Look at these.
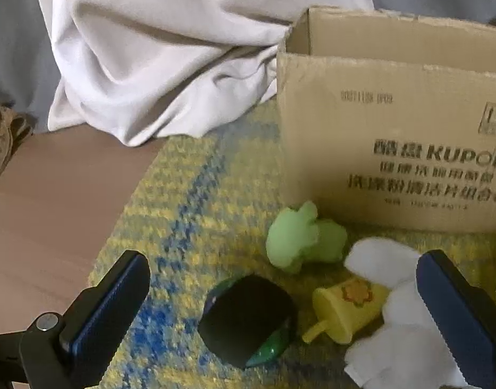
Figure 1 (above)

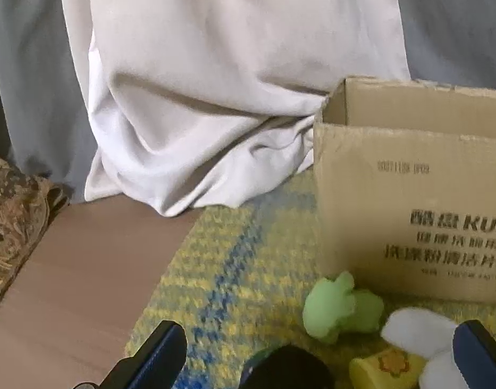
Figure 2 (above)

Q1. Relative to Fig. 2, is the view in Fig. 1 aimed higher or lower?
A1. lower

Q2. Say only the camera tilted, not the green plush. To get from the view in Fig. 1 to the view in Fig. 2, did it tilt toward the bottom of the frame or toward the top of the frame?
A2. toward the top of the frame

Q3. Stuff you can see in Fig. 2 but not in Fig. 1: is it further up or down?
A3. up

